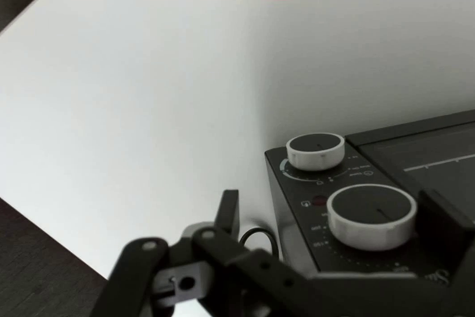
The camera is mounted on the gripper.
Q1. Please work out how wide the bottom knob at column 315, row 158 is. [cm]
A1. 4.1 centimeters

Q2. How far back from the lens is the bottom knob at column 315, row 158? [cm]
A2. 22.3 centimeters

